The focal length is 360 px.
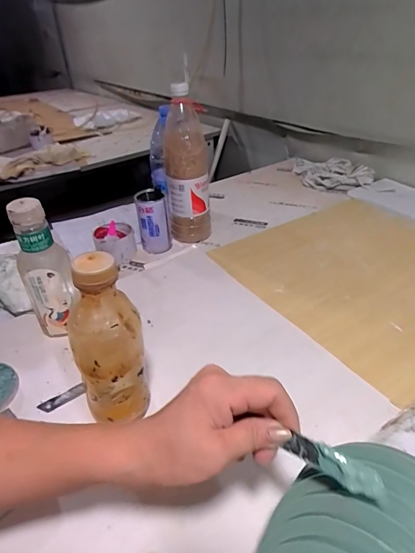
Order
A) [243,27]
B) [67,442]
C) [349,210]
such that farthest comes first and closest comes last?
1. [243,27]
2. [349,210]
3. [67,442]

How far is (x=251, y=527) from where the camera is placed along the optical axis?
0.329m

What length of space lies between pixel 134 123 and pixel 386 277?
5.387 ft

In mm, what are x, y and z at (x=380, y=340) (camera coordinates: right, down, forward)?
(251, 92, 518)

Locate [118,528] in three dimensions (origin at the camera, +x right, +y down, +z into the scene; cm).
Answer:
(-8.2, 23.2, 32.9)

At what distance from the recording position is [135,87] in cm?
236.6

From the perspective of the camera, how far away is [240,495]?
350 millimetres

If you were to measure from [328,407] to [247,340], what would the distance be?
13.5 cm

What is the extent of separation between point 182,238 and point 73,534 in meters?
0.564

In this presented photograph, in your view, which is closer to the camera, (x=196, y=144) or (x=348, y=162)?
(x=196, y=144)

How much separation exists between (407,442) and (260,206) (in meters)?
0.692

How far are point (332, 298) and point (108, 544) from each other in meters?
0.447

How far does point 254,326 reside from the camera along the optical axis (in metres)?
0.523

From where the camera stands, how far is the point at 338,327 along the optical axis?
0.541 metres

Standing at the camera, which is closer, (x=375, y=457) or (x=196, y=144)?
(x=375, y=457)

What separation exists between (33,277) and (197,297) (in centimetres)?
24.6

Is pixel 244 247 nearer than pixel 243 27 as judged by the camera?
Yes

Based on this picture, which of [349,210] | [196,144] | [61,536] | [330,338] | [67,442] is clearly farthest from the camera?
[349,210]

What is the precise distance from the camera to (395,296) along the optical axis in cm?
57.7

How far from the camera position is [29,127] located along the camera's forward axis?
149.8cm

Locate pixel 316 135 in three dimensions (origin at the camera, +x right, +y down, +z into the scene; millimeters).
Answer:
(350, -454, 1151)

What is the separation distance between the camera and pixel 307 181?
3.262 feet

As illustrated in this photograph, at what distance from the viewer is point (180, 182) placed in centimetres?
70.6
